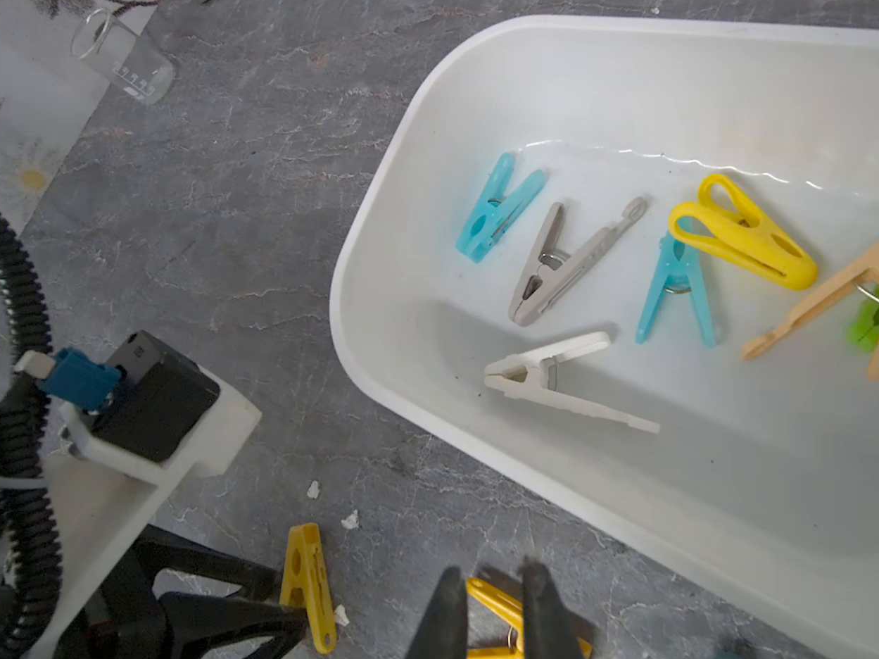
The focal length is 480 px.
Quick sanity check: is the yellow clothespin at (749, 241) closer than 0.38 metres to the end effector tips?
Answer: yep
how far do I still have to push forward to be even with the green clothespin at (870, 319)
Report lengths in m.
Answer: It's 0.094 metres.
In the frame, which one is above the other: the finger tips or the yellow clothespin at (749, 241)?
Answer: In the frame, the yellow clothespin at (749, 241) is above the finger tips.
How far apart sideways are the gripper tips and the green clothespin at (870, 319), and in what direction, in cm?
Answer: Estimate: 13.9 centimetres right.
